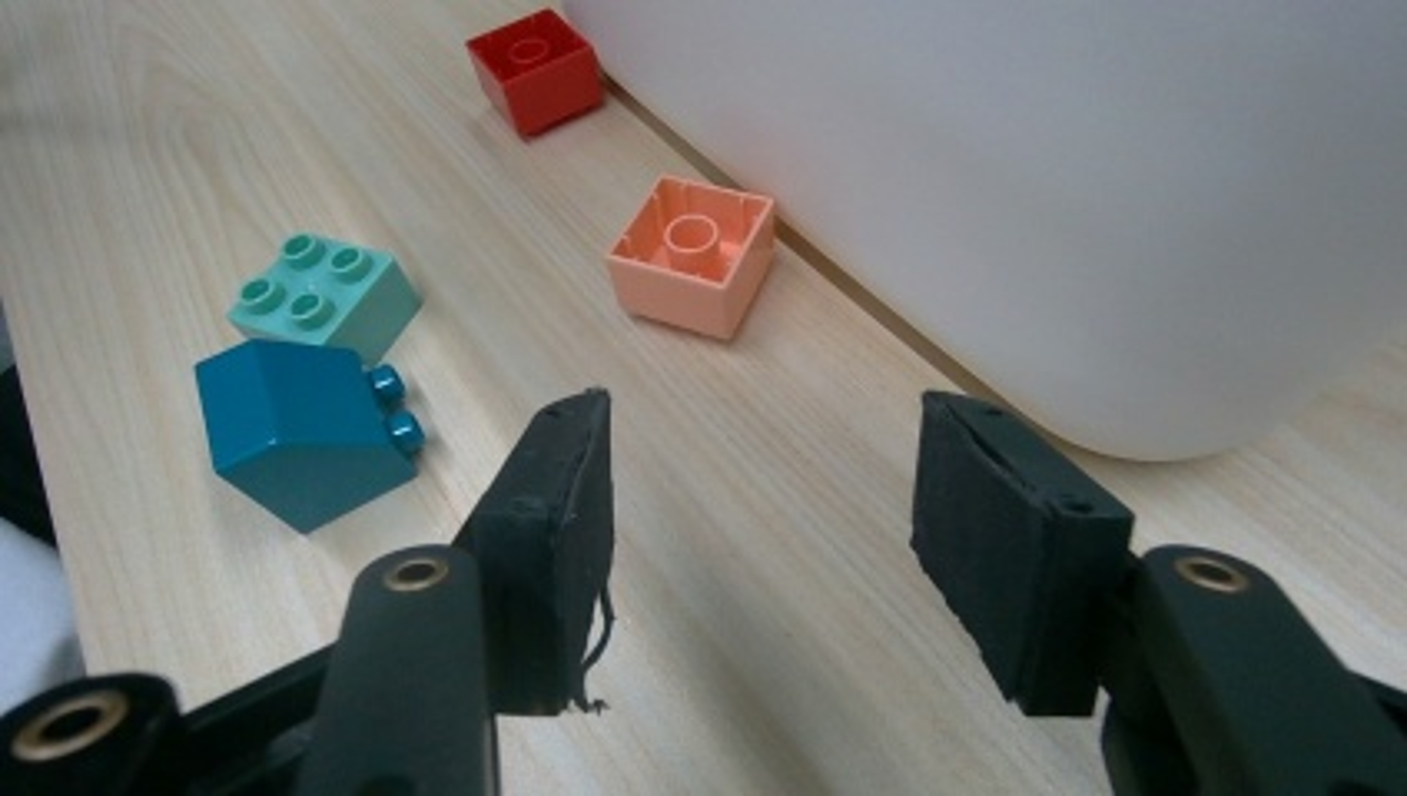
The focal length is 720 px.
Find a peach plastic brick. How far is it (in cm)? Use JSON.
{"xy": [691, 253], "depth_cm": 17.2}
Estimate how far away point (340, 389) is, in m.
0.162
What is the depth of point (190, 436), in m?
0.183
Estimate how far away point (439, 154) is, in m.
0.238
